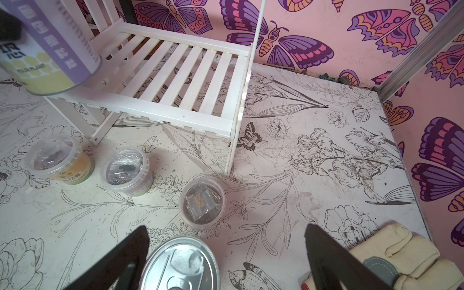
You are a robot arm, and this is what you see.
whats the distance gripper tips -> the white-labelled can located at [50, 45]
20.0 centimeters.
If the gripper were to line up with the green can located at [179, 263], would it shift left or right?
Left.
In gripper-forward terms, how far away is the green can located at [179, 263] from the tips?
2.7 centimeters.
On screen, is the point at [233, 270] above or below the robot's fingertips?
Below.
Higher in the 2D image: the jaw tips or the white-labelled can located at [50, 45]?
The white-labelled can located at [50, 45].
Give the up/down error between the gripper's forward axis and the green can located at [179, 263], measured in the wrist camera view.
7.6 centimeters down.
